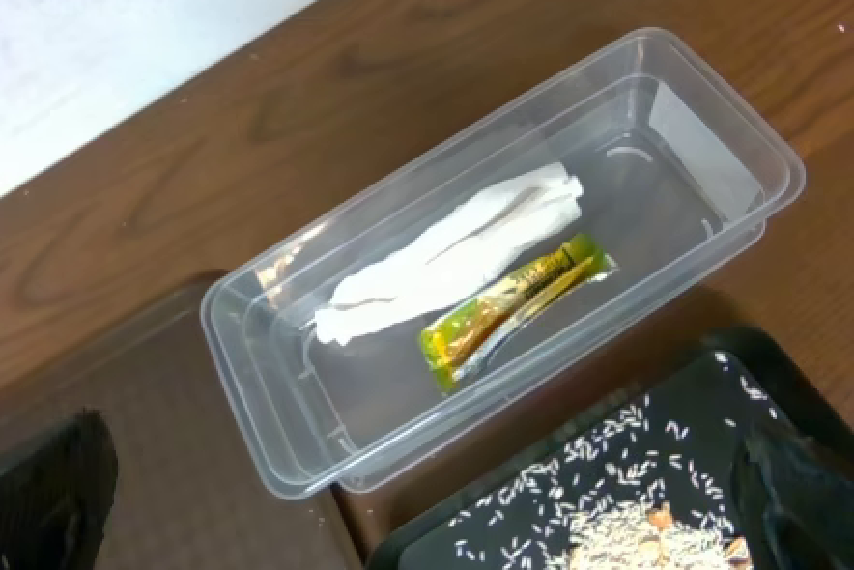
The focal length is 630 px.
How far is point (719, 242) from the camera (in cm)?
34.9
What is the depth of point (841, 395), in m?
0.37
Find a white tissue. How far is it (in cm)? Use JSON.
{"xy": [518, 211], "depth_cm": 41.3}
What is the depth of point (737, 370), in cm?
37.9
